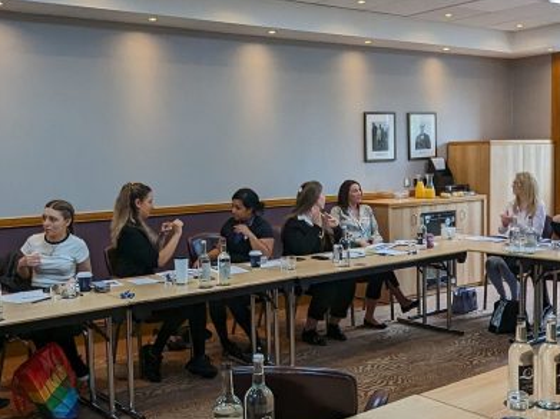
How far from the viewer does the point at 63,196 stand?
5840 millimetres

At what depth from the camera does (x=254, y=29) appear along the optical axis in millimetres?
6471

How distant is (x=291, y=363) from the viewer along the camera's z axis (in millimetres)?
4961

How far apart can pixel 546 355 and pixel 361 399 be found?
2322 mm

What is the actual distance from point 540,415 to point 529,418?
0.04 meters

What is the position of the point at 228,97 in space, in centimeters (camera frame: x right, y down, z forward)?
(-47, -102, 667)

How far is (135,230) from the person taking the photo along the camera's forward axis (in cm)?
484

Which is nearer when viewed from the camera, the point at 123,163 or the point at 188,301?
the point at 188,301

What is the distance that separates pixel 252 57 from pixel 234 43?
24cm

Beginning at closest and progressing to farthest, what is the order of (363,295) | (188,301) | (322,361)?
(188,301) → (322,361) → (363,295)

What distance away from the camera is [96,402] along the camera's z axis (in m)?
4.37

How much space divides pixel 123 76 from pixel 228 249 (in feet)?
5.79

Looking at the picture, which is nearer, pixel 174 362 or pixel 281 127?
pixel 174 362

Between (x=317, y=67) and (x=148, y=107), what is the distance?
193 cm

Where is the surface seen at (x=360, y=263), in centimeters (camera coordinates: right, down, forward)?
(55, 37, 502)

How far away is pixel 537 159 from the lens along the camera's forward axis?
852cm

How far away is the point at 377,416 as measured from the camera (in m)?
2.13

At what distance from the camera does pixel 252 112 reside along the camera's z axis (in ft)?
22.4

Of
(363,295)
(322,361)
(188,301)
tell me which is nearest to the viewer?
(188,301)

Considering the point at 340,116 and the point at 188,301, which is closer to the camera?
the point at 188,301

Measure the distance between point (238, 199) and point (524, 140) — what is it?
14.9ft

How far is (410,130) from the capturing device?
26.5 feet

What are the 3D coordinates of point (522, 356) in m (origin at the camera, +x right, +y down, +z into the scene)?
(0.71, 0.43, 2.15)
